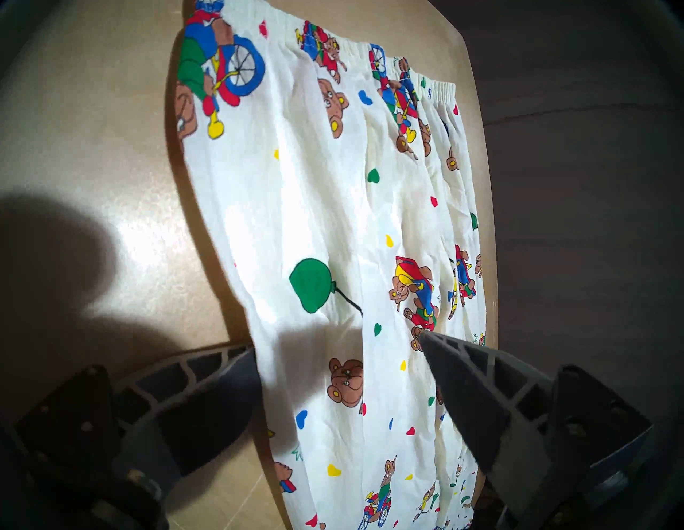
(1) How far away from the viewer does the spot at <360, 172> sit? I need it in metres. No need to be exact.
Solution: Around 0.14m.
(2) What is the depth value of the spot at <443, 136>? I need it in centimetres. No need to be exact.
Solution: That's 21cm.
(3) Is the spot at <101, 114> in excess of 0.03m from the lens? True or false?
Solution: True
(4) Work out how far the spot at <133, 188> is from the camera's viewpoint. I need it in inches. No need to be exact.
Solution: 3in.
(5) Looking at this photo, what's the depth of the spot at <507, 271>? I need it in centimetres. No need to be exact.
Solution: Looks like 96cm.
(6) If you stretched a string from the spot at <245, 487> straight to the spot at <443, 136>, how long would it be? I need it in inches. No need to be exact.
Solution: 11in or so.
